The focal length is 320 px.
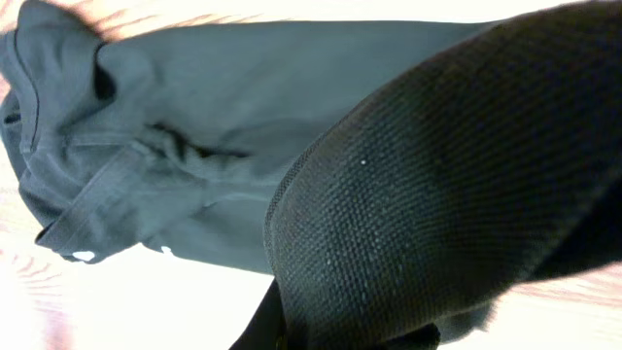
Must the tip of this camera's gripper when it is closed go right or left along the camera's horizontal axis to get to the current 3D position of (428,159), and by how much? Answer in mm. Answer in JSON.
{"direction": "right", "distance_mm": 24}

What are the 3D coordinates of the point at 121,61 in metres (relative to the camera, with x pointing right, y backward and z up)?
(-0.133, -0.223, 0.080)

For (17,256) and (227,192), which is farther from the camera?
(17,256)

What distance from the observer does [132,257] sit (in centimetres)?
31.8

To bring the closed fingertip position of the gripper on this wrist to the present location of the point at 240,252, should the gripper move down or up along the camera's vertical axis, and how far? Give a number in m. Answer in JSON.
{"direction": "down", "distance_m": 0.029}

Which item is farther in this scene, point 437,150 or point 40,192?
point 40,192

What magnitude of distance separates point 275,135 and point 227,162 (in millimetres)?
36

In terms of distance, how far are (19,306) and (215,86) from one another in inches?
18.14

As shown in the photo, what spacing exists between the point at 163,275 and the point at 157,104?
0.569ft

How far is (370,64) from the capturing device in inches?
7.44

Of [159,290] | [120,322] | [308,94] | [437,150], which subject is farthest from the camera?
[120,322]

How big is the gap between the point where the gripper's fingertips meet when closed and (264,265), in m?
0.168

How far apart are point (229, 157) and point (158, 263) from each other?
0.167 m

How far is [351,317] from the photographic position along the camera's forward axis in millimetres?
64

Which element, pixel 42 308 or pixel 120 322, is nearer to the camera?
pixel 120 322

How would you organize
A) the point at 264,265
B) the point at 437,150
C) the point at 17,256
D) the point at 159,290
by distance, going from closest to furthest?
the point at 437,150 → the point at 264,265 → the point at 159,290 → the point at 17,256

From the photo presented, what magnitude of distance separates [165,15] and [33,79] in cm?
10.6

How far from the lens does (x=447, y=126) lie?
0.062 m

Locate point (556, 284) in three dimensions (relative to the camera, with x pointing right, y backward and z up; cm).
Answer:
(14.7, -18.5, -6.6)

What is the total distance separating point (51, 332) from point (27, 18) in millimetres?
392

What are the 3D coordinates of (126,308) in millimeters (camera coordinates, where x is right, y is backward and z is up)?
(-200, -344, -149)

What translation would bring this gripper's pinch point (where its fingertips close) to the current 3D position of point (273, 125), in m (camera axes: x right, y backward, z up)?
(-0.023, -0.120, 0.067)

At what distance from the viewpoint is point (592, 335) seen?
186 millimetres

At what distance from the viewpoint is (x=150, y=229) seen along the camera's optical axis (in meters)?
0.249

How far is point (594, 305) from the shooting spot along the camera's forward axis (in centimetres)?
18.1

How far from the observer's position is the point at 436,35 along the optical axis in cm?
17.4

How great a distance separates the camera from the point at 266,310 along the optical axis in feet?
0.222
